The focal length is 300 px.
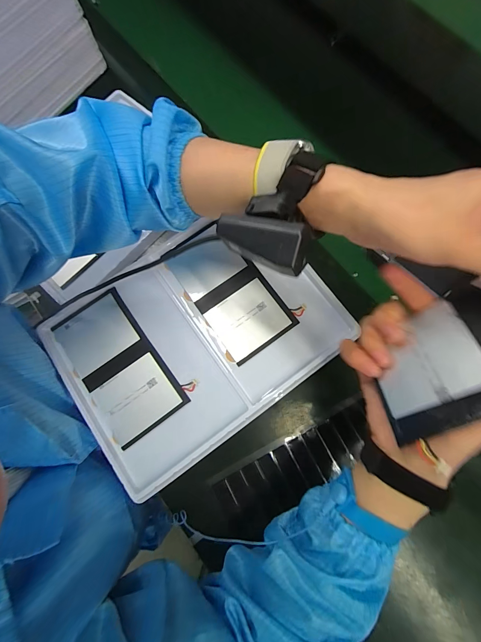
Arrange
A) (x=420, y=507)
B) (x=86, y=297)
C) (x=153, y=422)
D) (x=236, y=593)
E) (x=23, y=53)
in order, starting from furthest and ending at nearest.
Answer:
(x=23, y=53)
(x=86, y=297)
(x=153, y=422)
(x=236, y=593)
(x=420, y=507)

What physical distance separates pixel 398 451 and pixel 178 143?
307mm

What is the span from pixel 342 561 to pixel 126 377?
0.278 m

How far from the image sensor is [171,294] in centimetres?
37.5

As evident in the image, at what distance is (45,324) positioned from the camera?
0.367 meters

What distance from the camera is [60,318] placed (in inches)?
14.63

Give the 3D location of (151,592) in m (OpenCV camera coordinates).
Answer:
(-0.077, 0.233, 0.254)

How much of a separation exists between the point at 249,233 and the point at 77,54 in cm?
53.5

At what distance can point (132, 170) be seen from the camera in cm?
25.3

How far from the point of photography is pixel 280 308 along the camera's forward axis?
36.7 cm

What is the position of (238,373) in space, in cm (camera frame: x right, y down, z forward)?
(-0.2, 6.3, 35.4)

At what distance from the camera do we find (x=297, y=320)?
362 mm

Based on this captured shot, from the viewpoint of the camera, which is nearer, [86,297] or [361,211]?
[361,211]

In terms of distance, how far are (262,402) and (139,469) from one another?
156mm

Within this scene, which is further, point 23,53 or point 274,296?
point 23,53

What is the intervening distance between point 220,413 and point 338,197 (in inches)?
9.96

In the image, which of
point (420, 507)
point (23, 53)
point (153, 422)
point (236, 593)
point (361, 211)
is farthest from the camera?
point (23, 53)

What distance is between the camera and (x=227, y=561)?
12.22 inches

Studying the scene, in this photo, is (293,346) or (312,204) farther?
(293,346)

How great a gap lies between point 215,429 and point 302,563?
0.469 feet

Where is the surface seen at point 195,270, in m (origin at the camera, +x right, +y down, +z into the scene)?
(-0.059, -0.067, 0.391)

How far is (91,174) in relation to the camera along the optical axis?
0.815 feet

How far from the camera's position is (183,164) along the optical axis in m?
0.241
